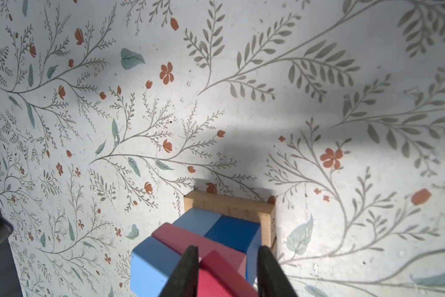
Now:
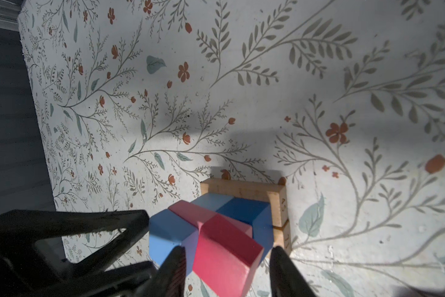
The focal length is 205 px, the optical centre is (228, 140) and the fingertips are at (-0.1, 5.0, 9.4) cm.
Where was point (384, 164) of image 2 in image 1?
[373, 193]
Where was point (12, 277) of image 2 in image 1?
out of view
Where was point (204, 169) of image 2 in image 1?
[187, 180]
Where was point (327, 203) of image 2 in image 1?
[315, 224]
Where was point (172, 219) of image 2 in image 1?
[159, 248]
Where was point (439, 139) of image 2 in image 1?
[426, 175]
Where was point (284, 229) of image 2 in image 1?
[273, 248]
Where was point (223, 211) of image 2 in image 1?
[213, 235]
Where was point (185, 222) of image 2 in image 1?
[174, 251]
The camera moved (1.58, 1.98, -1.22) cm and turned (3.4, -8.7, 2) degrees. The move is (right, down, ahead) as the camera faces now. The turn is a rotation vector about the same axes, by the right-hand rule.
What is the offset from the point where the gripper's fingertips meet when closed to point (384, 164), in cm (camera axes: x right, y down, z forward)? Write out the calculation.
In image 1: (373, 193)
Lens distortion: small
Corrected for the turn = (373, 193) rotated by (-3.4, 8.7, -2) degrees = (432, 208)
Shift in x = 432 − 384 = 48 px
Pixels from centre = 432 − 228 = 204 px
Depth = (focal length × move right − pixels from centre × move ahead) / shift = (205 × 1.58 − 204 × (-1.22)) / 48 = (323.9 − (-248.88)) / 48 = 572.78 / 48 = 11.9 cm
Right of the camera = (x − centre x) × depth / focal length = (384 − 228) × 11.9 / 205 = 9.1 cm
Down from the camera = (y − centre y) × depth / focal length = (164 − 140) × 11.9 / 205 = 1.4 cm
From the fingertips = (right, down, depth) − fingertips = (9.1, 1.4, 11.9) − (-0.1, 5.0, 9.4) = (9.2, -3.6, 2.5) cm
Between the fingers? no
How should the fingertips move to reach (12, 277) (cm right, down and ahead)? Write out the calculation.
In image 1: out of view, so can't triangulate
Depth by eye ≈ 11.1 cm
Right of the camera ≈ -11.8 cm
Down from the camera ≈ 7.0 cm
From the fingertips = (right, down, depth) − fingertips = (-11.8, 7.0, 11.1) − (-0.1, 5.0, 9.4) = (-11.7, 2.0, 1.7) cm
Between the fingers? no
